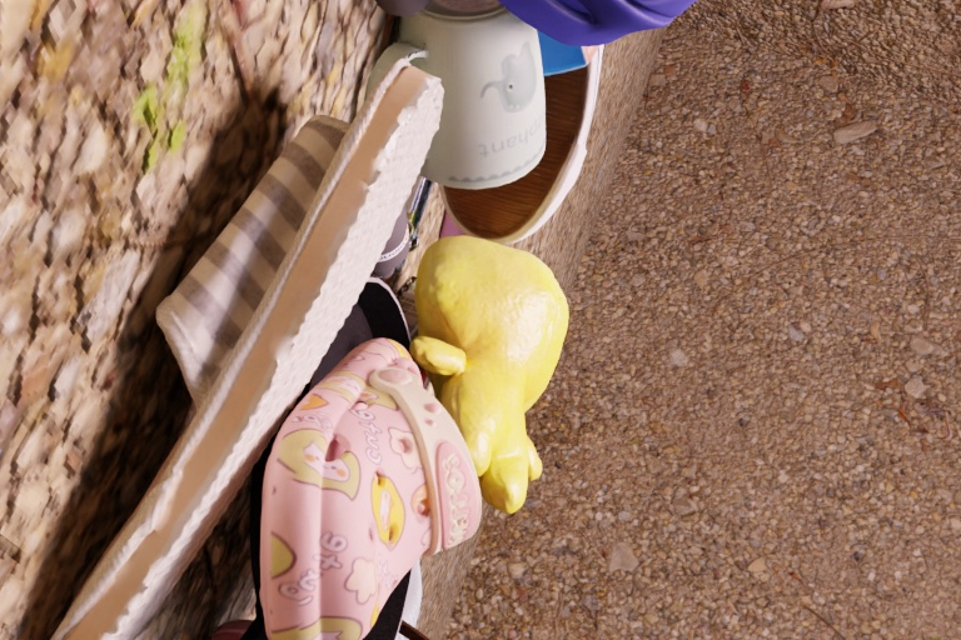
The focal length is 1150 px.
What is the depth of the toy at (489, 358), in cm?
72.9
